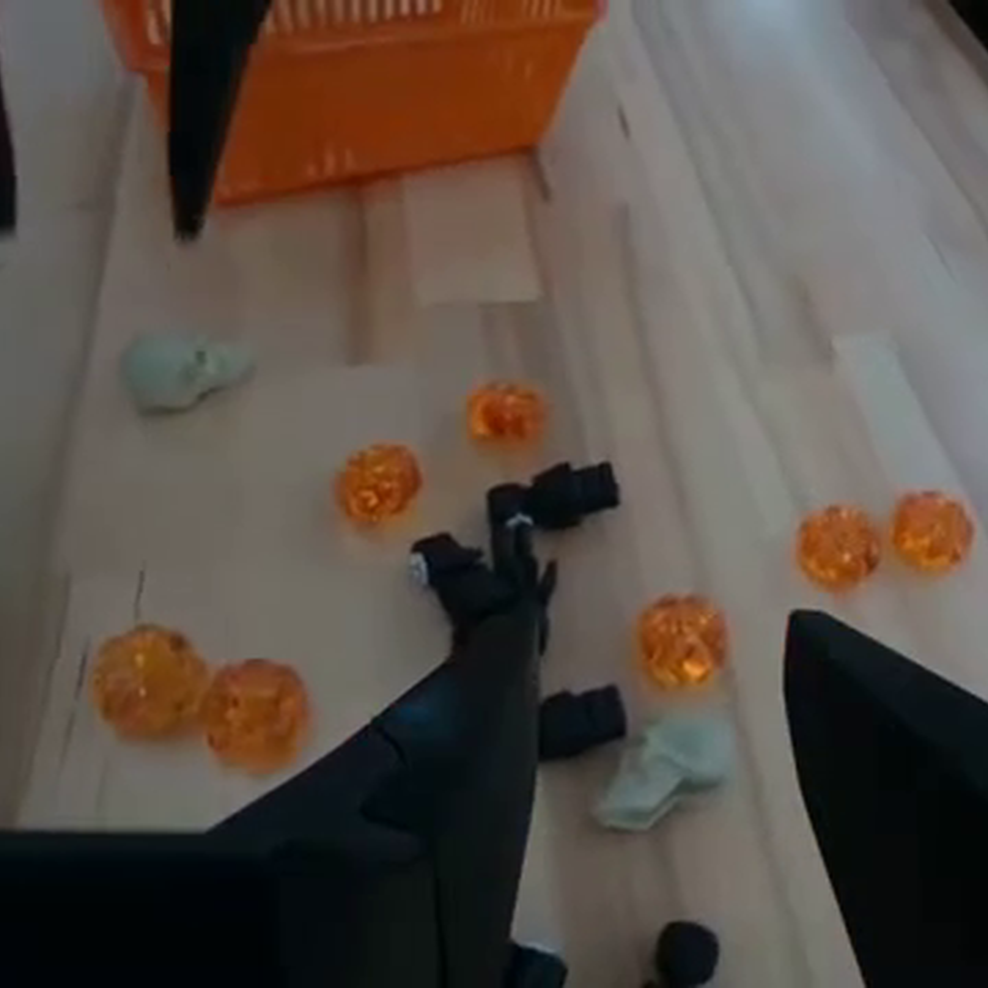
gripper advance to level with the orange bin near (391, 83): 21.6 cm
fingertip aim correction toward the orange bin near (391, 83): left 7.0 cm; up 8.0 cm
